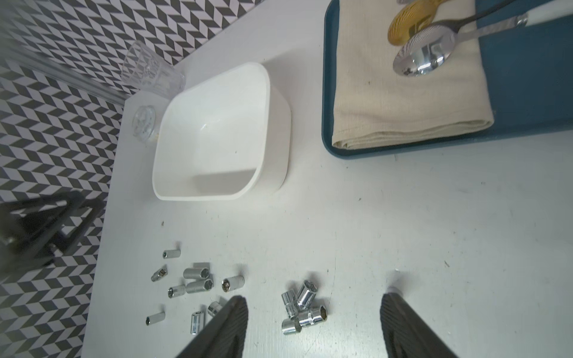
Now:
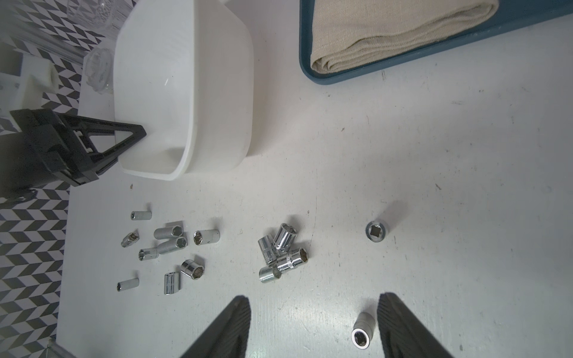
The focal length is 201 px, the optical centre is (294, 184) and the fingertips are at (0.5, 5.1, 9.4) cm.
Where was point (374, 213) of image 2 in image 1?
[389, 280]
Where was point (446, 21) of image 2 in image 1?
[450, 126]
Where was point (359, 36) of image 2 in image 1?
[375, 129]
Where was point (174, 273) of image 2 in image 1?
[200, 313]
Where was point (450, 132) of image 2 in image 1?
[456, 216]
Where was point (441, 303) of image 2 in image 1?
out of view
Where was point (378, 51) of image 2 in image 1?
[391, 140]
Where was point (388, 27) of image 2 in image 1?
[400, 124]
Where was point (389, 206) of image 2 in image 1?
[403, 276]
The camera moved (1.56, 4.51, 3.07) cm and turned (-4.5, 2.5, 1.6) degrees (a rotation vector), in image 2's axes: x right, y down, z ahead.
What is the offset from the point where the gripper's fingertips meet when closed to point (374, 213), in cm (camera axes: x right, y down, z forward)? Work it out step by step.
Match in image 1: (389, 280)
Lens distortion: small, but non-square pixels can throw off triangulation
Depth: about 17.1 cm
Right of the camera: about 6.8 cm
Down from the camera: about 2.3 cm
Offset = (right, down, depth) - fingertips = (6.8, 2.3, 17.1) - (0.5, 5.1, 9.4) = (6.3, -2.8, 7.7) cm
Between the fingers? no
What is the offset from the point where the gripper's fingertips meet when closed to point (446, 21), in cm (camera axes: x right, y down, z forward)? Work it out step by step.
Match in image 1: (450, 126)
Lens distortion: small
Corrected for the turn = (450, 126) rotated by (4.5, -2.5, -1.6) degrees = (438, 106)
Shift in y = 106 - 21 = 85 px
Pixels from centre = 106 - 184 = -78 px
Depth = (focal length * move down - pixels from centre * move ahead) / shift = (201 * 4.51 - (-78) * 3.07) / 85 = (906.51 - (-239.46)) / 85 = 1145.97 / 85 = 13.5 cm
Right of the camera: about 10.2 cm
Down from the camera: about -10.3 cm
Offset = (right, down, depth) - fingertips = (10.2, -10.3, 13.5) - (0.5, 5.1, 9.4) = (9.7, -15.4, 4.1) cm
Between the fingers? no
